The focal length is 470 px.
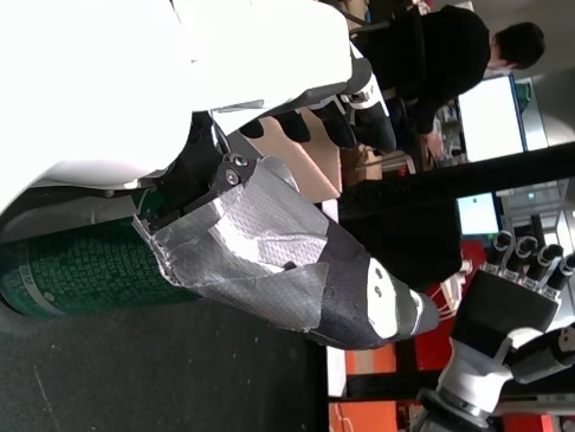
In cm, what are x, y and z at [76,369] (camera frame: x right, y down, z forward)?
(-11.1, 8.1, 24.7)

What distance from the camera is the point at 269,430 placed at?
410 mm

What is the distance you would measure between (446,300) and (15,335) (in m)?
2.02

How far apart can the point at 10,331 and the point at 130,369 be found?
81 millimetres

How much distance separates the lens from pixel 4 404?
20.9 centimetres

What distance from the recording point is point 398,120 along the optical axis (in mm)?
2288

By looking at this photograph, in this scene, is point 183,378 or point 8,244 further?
point 183,378

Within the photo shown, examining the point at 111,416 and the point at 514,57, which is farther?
the point at 514,57

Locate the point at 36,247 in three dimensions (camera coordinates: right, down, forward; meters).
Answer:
(-0.110, 0.014, 0.207)

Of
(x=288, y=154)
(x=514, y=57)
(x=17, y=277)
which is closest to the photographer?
(x=17, y=277)

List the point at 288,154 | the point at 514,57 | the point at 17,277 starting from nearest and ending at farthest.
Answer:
the point at 17,277, the point at 288,154, the point at 514,57

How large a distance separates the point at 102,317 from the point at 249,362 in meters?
0.16

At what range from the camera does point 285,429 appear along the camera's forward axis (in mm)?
437

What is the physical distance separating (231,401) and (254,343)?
61 millimetres

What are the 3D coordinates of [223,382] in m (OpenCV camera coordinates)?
(-0.050, 0.130, 0.363)

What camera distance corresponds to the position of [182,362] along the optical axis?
0.33 meters

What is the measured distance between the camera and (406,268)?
163.2cm

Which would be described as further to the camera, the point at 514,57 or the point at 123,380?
the point at 514,57

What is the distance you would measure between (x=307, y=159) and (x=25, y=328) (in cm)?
19.2

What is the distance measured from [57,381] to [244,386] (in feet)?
0.60

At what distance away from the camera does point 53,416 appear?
0.755 feet

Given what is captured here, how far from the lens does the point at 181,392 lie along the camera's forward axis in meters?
0.32

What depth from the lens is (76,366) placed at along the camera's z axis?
9.76 inches
